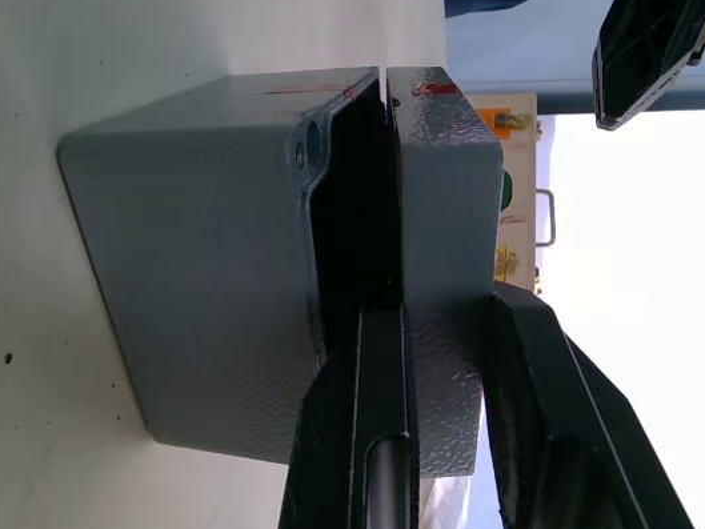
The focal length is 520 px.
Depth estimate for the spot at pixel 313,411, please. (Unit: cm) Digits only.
7
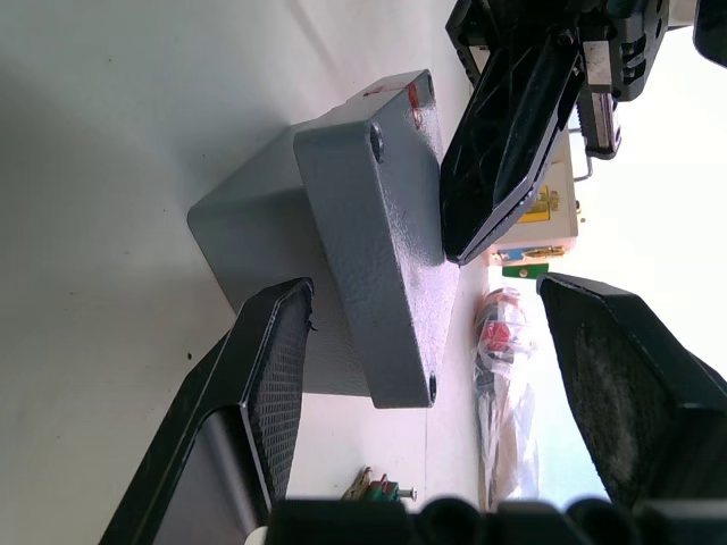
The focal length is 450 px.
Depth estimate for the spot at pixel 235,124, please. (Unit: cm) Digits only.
15
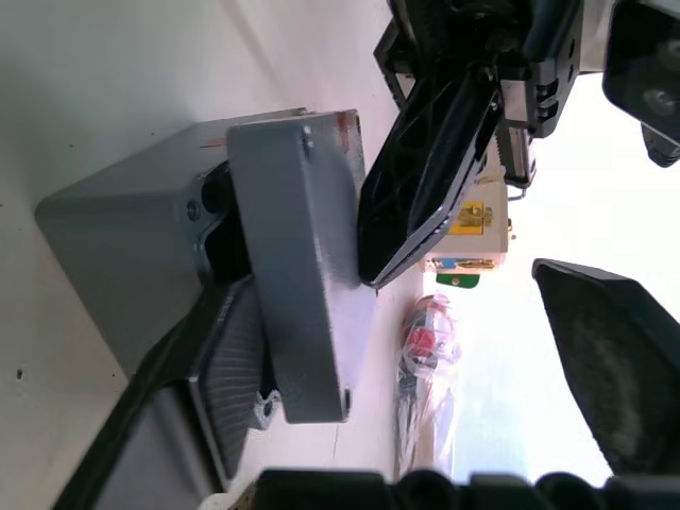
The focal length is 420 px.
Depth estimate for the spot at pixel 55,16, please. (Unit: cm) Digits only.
10
